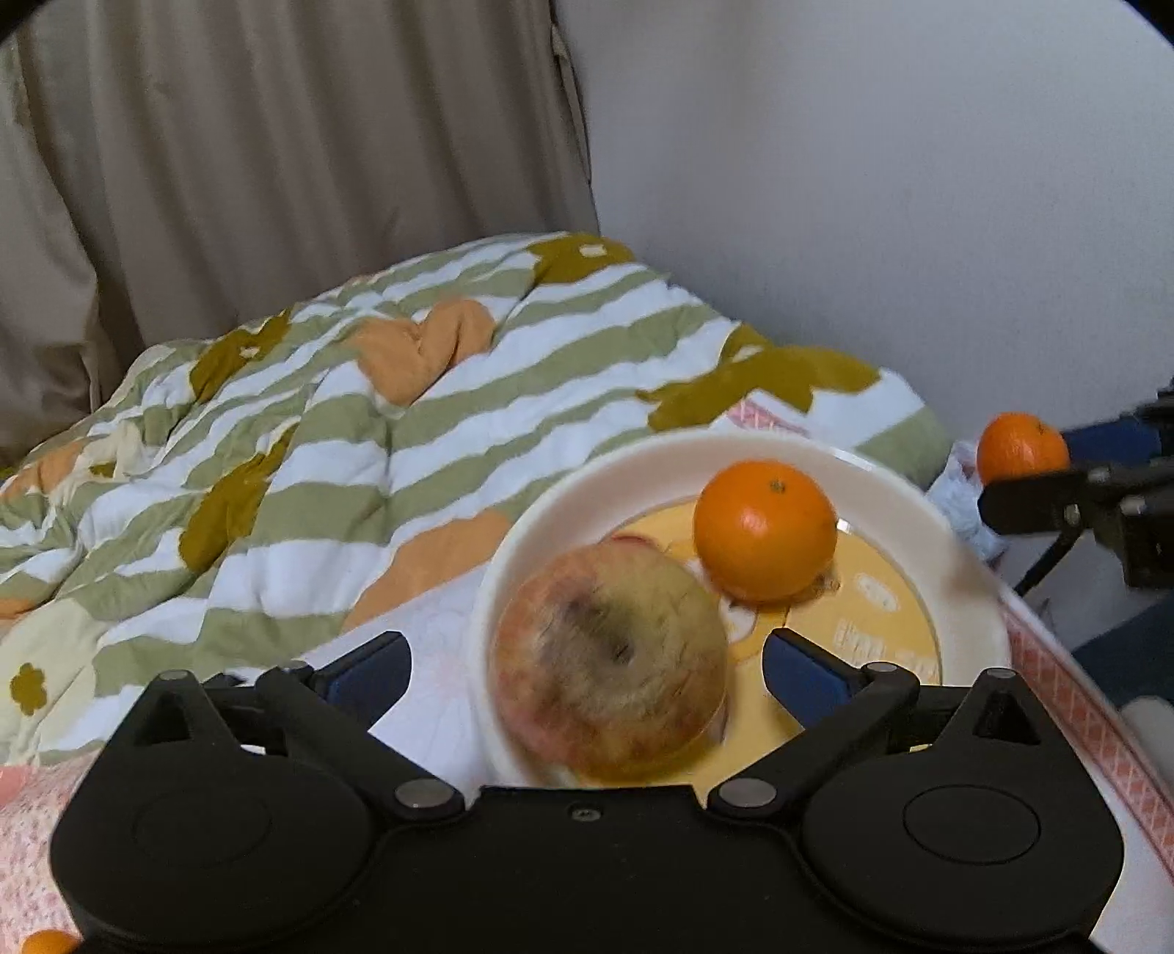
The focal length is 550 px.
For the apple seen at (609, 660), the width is 7.0 centimeters.
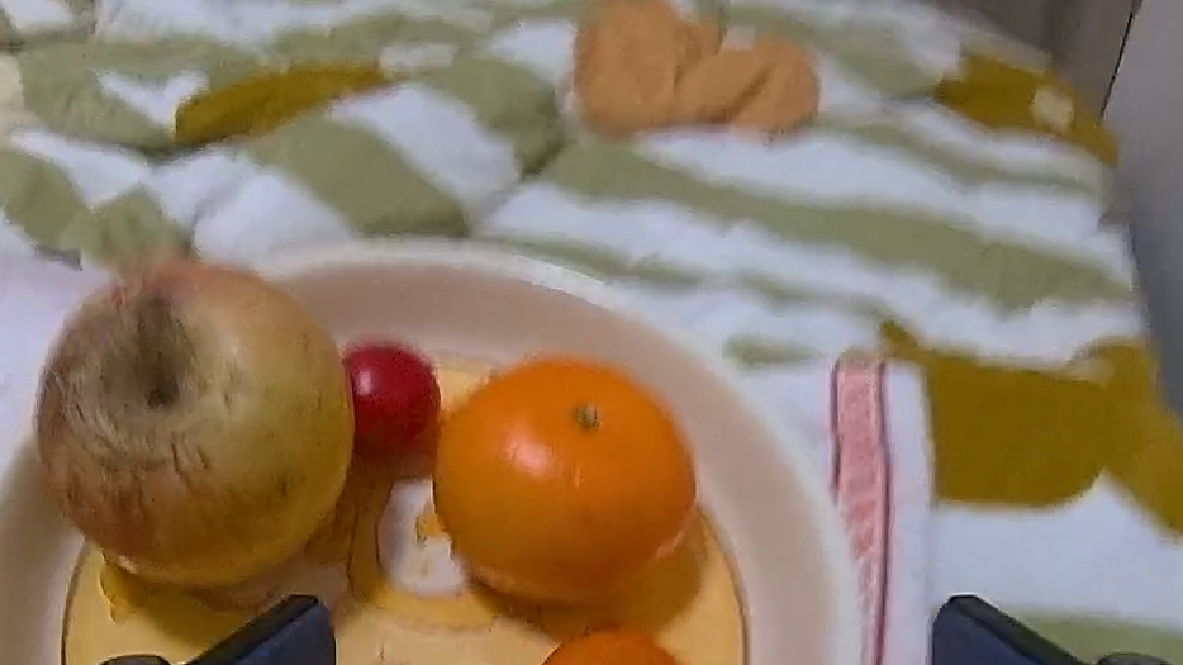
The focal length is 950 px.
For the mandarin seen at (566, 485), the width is 5.6 centimeters.
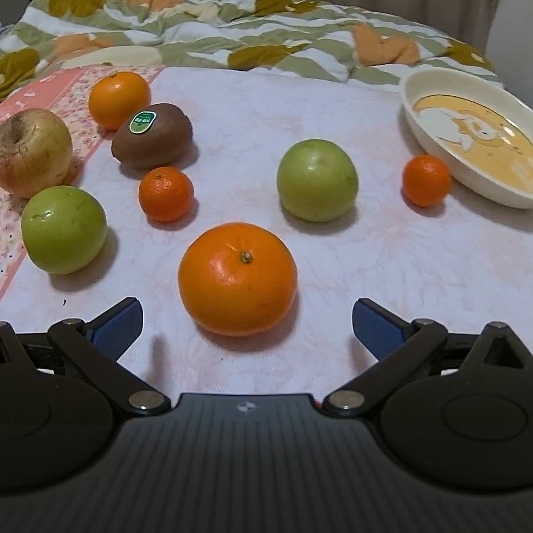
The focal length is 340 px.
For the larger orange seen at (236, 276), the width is 5.7 centimeters.
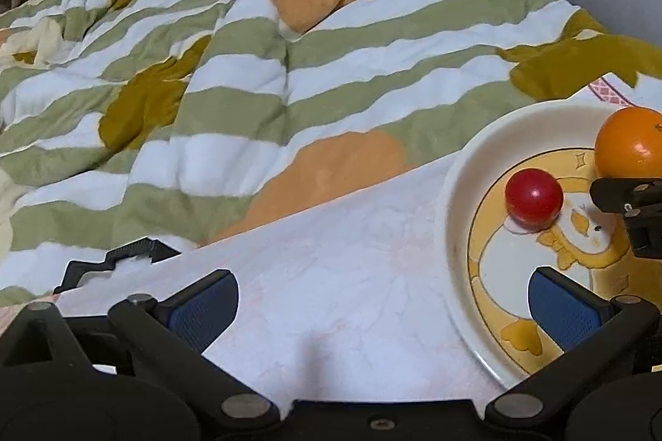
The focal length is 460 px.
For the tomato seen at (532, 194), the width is 3.4 centimeters.
